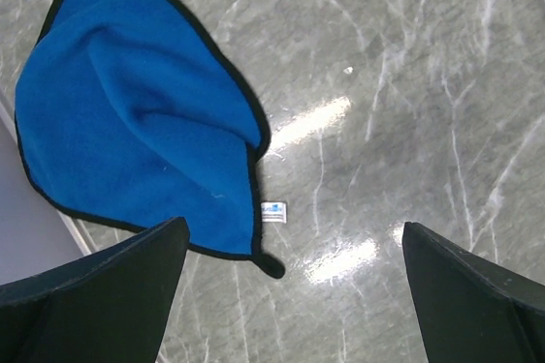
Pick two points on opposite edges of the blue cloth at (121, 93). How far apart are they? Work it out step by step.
True size ≈ 24.5 cm
Edge pixels: (25, 64), (268, 137)
Apparent size = √((268 - 25)² + (137 - 64)²) = 254 px
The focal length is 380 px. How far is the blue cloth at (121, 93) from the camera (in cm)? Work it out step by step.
Depth = focal length · true size / apparent size = 380 · 24.5 / 254 = 36.7 cm
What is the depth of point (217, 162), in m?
0.350
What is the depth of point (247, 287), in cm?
39.7
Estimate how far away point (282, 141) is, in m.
0.367
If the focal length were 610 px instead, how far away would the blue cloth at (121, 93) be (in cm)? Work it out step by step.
Depth = focal length · true size / apparent size = 610 · 24.5 / 254 = 58.8 cm
